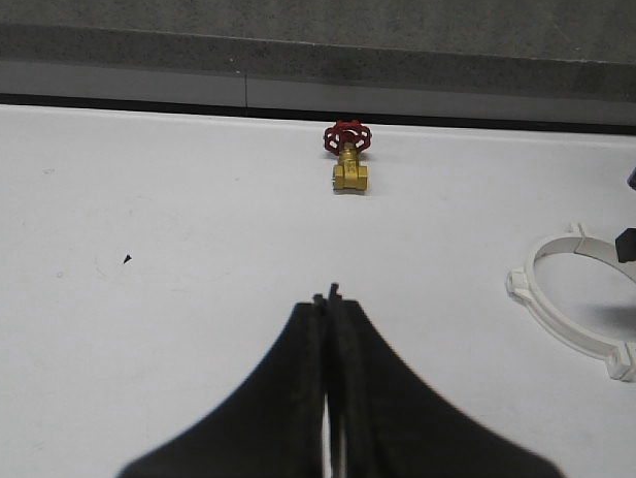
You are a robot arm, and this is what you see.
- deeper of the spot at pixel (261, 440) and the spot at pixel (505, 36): the spot at pixel (505, 36)
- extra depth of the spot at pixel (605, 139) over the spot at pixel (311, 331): 51 cm
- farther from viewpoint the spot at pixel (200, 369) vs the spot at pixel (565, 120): the spot at pixel (565, 120)
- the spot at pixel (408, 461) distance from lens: 6 cm
